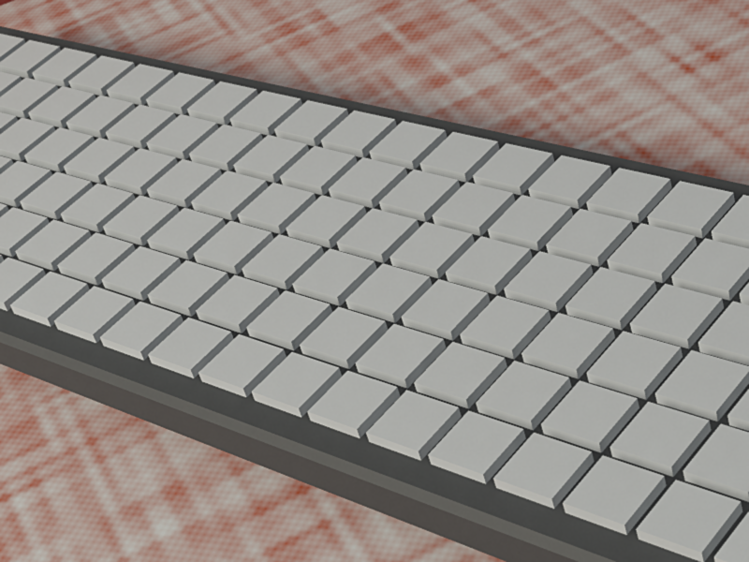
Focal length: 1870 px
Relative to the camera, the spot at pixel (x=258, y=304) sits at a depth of 19.5 in.
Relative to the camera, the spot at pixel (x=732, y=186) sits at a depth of 19.2 in.
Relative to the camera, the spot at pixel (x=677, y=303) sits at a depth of 17.7 in.
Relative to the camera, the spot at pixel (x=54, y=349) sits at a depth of 20.0 in.
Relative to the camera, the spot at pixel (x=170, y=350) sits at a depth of 19.2 in.
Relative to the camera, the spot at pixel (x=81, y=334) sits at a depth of 20.0 in.
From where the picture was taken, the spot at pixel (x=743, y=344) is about 17.0 in away.
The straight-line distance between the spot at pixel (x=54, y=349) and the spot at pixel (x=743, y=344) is 7.4 in.
